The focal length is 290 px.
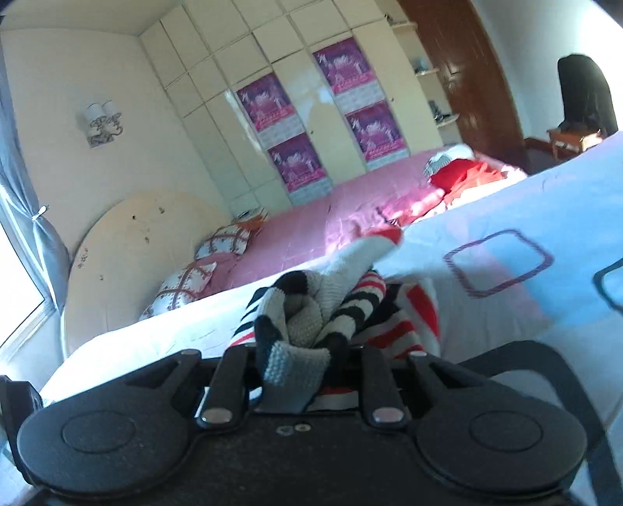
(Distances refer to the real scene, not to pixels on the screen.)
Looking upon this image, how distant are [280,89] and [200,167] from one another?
1.037 metres

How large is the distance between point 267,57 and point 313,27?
487 mm

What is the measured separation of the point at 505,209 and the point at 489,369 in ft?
0.889

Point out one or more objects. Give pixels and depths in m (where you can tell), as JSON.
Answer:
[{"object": "white bedspread", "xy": [525, 232], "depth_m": 0.290}, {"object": "sweater", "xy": [312, 311]}, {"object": "red garment", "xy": [462, 172], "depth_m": 1.081}]

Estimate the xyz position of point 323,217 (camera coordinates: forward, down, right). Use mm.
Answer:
(1661, -290, 100)

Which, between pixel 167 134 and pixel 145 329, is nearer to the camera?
pixel 145 329

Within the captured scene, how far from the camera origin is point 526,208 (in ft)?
1.061

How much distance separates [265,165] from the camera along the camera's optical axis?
253.1cm

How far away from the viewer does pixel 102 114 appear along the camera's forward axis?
1.303m

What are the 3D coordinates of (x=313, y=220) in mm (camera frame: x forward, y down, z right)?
(1712, -279, 46)

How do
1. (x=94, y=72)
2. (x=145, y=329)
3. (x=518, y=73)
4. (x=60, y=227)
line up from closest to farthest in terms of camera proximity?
(x=145, y=329) < (x=60, y=227) < (x=94, y=72) < (x=518, y=73)

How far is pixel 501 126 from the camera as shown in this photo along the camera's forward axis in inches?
95.45

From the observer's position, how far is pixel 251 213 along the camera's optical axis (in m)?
2.702

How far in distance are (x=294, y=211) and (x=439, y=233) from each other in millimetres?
1729

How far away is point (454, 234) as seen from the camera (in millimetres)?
371

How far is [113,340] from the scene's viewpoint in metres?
0.697

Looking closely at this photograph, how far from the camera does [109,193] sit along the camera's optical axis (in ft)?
4.857

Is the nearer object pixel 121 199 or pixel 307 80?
pixel 121 199
